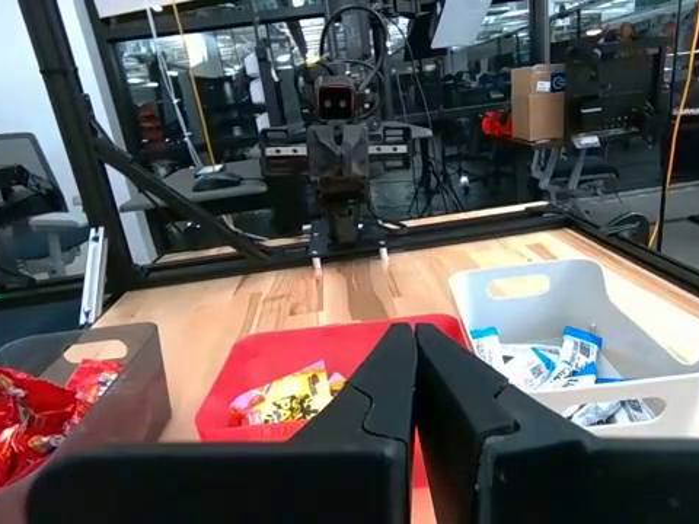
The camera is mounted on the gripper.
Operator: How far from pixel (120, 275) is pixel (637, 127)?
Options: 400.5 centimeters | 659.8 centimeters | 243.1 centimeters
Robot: 243.1 centimeters
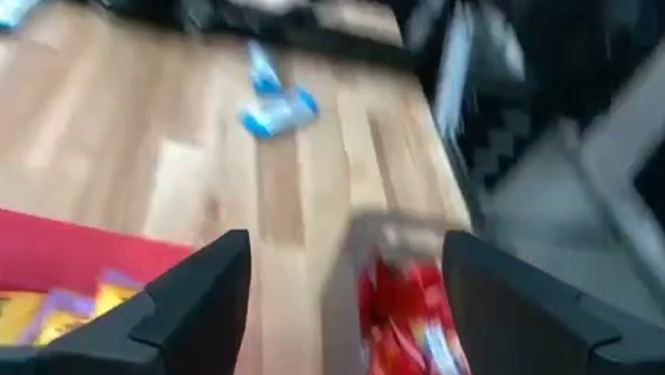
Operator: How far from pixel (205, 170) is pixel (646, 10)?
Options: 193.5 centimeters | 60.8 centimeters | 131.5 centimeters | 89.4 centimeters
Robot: 60.8 centimeters
